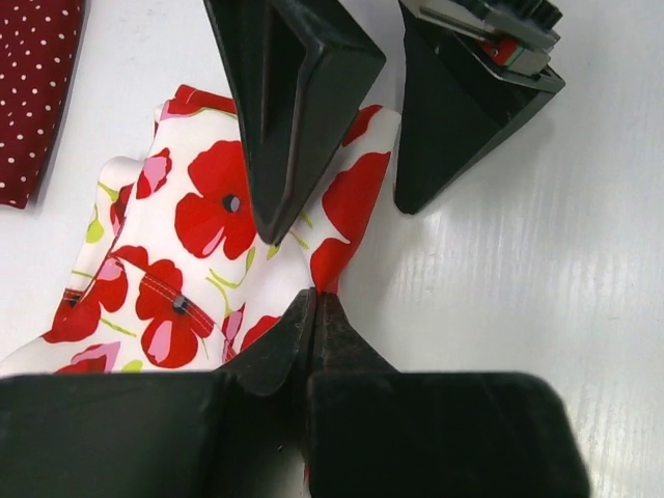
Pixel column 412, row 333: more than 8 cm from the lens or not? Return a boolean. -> True
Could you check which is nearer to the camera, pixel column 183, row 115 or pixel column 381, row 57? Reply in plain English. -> Of pixel column 183, row 115 and pixel column 381, row 57, the lower depth value goes to pixel column 381, row 57.
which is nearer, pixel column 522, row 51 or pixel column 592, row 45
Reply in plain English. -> From the camera's viewpoint, the closer of pixel column 522, row 51 and pixel column 592, row 45 is pixel column 522, row 51.
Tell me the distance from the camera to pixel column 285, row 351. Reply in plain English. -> From where the picture was taken, pixel column 285, row 351 is about 8.9 cm away.
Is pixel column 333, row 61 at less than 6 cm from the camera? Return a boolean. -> False
